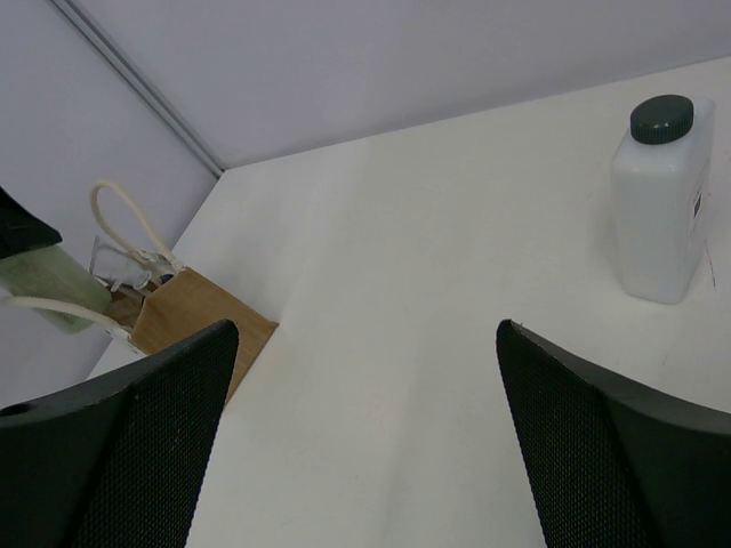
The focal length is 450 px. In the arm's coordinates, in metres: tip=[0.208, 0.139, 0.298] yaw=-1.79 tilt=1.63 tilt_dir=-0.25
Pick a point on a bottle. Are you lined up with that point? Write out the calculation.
Bottle: at (660, 162)
Where the gripper would land if lowered straight down: (552, 525)
Gap right in the picture ≈ 0.147 m
Gap up in the picture ≈ 0.156 m
Picture right, in the arm's axes = (cos(yaw), sin(yaw)) = (cos(-1.79), sin(-1.79)) = (-0.217, -0.976)
Picture up, in the arm's axes = (-sin(yaw), cos(yaw)) = (0.976, -0.217)
Move = gap right * picture right + gap up * picture up = 0.147 * (-0.217, -0.976) + 0.156 * (0.976, -0.217) = (0.120, -0.177) m
New position = tip + move = (0.208, 0.139) + (0.120, -0.177) = (0.328, -0.038) m
Length of the move = sqrt(0.120^2 + (-0.177)^2) = 0.214 m
Lined up (within 0.02 m)? 0.214 >= 0.02, so no
